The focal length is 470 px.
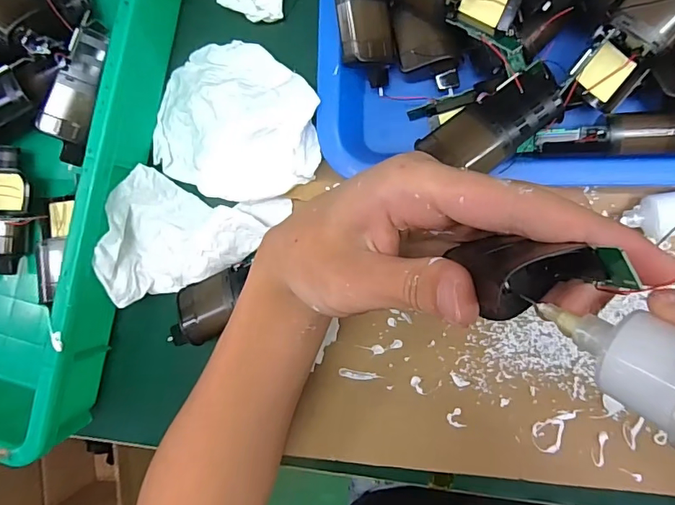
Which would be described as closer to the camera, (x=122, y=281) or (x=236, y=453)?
(x=236, y=453)

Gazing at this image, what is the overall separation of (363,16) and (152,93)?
15.5 centimetres

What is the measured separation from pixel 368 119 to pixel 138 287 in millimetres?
189

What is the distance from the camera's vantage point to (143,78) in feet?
1.007

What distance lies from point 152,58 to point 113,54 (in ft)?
0.129

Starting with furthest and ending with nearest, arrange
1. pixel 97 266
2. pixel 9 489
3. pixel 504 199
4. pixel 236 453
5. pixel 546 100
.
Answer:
pixel 9 489
pixel 97 266
pixel 236 453
pixel 546 100
pixel 504 199

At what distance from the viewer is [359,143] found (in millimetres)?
301

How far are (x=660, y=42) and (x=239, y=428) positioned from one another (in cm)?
30.0

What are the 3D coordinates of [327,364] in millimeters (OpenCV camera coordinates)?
(-6, 73, 316)

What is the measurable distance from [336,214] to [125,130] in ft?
0.606

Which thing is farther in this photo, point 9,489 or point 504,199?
point 9,489

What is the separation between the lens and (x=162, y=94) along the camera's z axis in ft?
1.099

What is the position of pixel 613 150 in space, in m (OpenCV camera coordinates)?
(0.149, -0.055, 0.239)

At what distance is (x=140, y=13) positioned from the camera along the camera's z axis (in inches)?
11.15

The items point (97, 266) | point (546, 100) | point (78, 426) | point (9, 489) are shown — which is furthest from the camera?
point (9, 489)

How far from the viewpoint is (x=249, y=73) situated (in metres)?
0.315

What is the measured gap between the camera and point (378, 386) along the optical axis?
1.011 ft

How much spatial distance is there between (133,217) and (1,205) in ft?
0.319

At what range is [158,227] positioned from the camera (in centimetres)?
32.3

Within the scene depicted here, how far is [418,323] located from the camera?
0.301 meters

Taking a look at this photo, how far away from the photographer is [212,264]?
0.318m

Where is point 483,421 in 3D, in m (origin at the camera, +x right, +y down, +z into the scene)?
(0.092, 0.105, 0.292)

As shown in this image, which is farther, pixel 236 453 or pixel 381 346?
pixel 381 346
